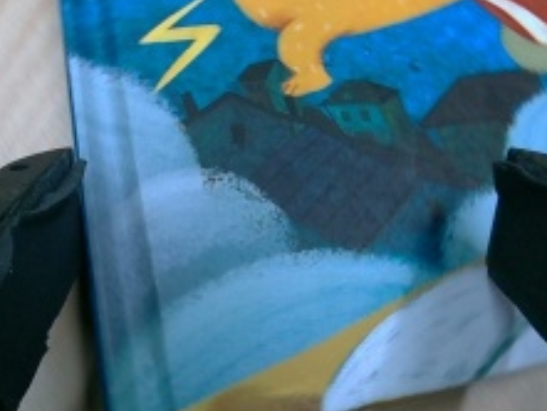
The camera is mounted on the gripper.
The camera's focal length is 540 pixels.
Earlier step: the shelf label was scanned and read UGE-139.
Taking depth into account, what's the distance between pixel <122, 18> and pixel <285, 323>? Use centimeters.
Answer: 7.0
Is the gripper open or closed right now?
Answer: The gripper is open, with its two fingers wide apart.
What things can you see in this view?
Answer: an illustrated book, two black gripper fingers, a pale surface
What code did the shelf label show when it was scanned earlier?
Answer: UGE-139
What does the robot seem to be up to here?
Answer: It seems to be reaching for an illustrated book, perhaps to pick it up or move it.
